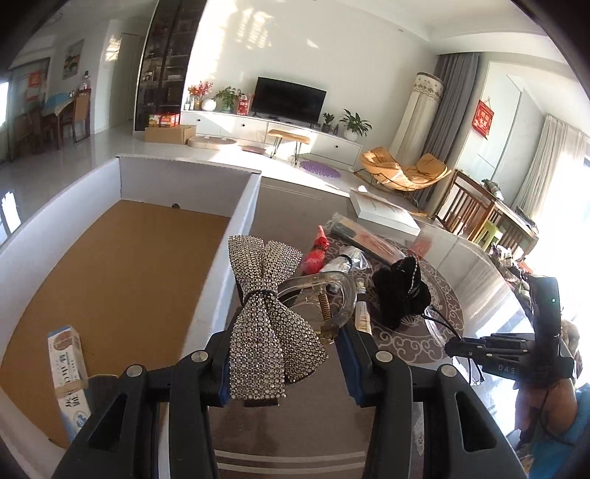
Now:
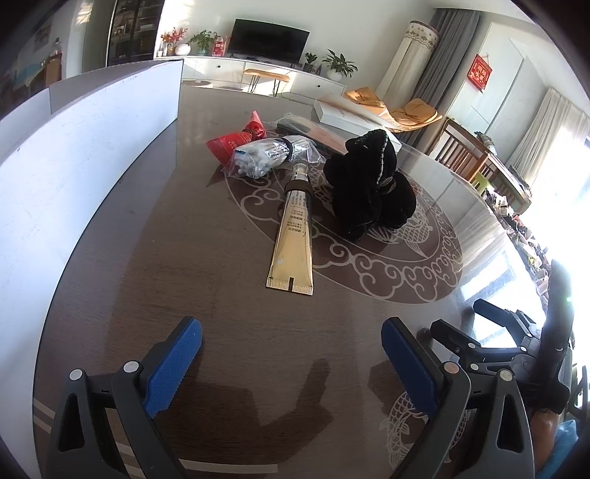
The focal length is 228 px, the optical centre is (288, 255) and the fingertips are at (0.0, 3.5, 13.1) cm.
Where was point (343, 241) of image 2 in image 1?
[386, 330]
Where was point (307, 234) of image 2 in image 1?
[369, 330]
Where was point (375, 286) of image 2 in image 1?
[405, 355]
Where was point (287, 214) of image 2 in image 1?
[357, 319]
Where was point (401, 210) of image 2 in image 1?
[421, 305]
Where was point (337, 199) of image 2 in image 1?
[382, 300]
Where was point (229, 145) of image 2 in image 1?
[314, 266]
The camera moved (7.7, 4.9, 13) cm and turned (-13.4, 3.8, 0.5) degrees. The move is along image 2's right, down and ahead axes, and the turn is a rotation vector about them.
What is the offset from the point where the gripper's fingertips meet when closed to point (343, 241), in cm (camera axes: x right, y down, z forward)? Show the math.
In image 1: (386, 330)
Lens distortion: too large to triangulate
Estimated depth ≈ 20.7 cm
Right of the camera = (x - centre x) * depth / focal length = (343 - 288) * 20.7 / 228 = 5.0 cm
Down from the camera = (y - centre y) * depth / focal length = (241 - 255) * 20.7 / 228 = -1.3 cm
From the fingertips = (right, down, depth) - fingertips = (5.0, -1.3, 20.7) - (0.0, 3.5, 13.1) = (5.0, -4.8, 7.6) cm
Is that point where the fingertips would close? no
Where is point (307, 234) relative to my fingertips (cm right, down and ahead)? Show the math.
In image 1: (369, 330)
Lens distortion: too large to triangulate
Estimated depth ≈ 18.2 cm
Right of the camera = (x - centre x) * depth / focal length = (307 - 288) * 18.2 / 228 = 1.5 cm
Down from the camera = (y - centre y) * depth / focal length = (234 - 255) * 18.2 / 228 = -1.7 cm
From the fingertips = (right, down, depth) - fingertips = (1.5, -1.7, 18.2) - (0.0, 3.5, 13.1) = (1.5, -5.2, 5.1) cm
Is that point where the fingertips would close? no
